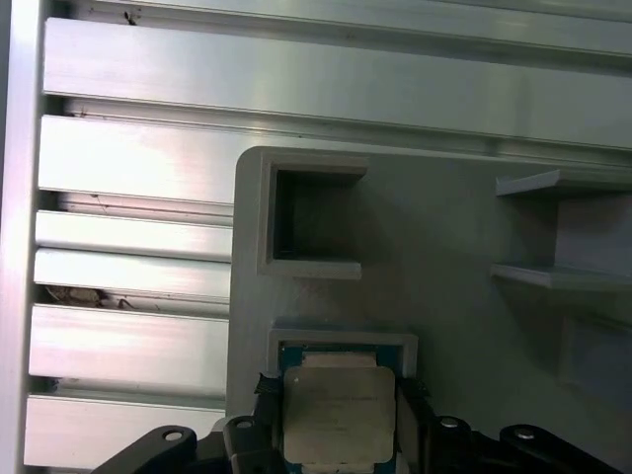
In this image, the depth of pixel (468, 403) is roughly 166 mm.
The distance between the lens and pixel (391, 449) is 151 mm.
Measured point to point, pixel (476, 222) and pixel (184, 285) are 126 mm apart.
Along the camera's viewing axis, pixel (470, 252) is 162 mm out.
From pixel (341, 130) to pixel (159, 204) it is 83 mm.
